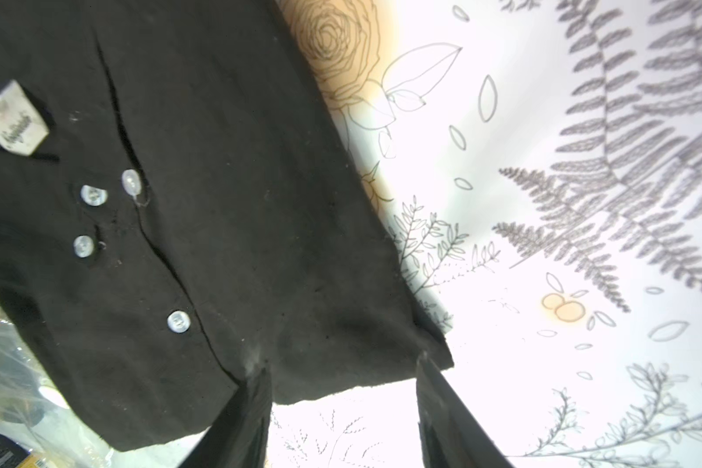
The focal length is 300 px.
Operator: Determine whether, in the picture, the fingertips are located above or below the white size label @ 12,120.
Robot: Below
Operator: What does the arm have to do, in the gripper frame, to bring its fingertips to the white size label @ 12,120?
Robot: 15.7 centimeters to the left, then 6.0 centimeters up, then 7.9 centimeters forward
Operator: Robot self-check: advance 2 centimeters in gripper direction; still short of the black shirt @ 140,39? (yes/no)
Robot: Yes
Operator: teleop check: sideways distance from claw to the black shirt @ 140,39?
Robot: 6.9 centimeters to the left
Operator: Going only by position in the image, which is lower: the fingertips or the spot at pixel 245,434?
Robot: The spot at pixel 245,434
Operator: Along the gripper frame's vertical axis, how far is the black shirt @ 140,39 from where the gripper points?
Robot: 9.1 centimeters up
